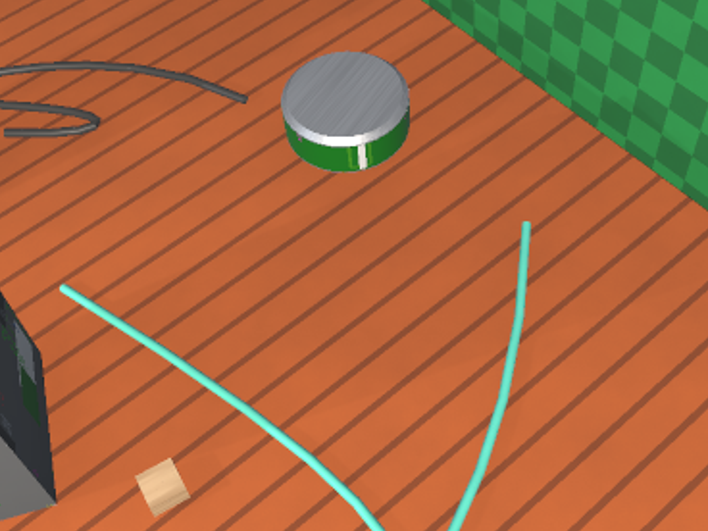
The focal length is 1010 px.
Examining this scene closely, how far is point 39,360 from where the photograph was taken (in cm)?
60.0

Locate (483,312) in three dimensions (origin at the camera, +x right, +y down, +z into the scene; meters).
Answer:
(0.077, 0.028, 0.606)

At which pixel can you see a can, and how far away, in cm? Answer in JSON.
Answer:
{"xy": [347, 112], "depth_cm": 65.4}

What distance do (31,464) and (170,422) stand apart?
0.08 metres

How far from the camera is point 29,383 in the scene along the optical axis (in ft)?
1.85

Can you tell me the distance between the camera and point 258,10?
763 millimetres

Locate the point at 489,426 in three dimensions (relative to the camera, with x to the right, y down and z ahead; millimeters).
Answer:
(74, 88, 561)

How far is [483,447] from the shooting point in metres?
0.55

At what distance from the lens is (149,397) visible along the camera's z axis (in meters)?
0.59

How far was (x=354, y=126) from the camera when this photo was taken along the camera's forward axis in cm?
64.7

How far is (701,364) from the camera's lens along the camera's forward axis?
57.8 cm

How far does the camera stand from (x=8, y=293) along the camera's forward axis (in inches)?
25.02
